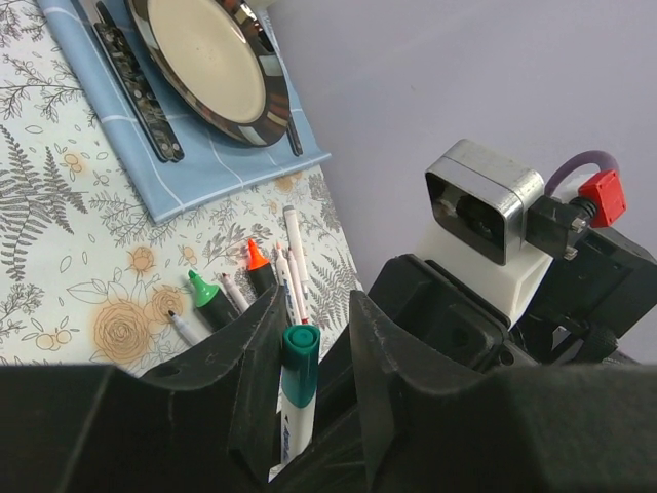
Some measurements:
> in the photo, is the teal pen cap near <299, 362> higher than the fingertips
no
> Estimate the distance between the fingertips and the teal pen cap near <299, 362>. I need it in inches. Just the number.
1.0
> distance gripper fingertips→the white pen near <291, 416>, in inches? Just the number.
1.8
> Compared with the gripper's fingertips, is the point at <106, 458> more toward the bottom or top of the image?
bottom
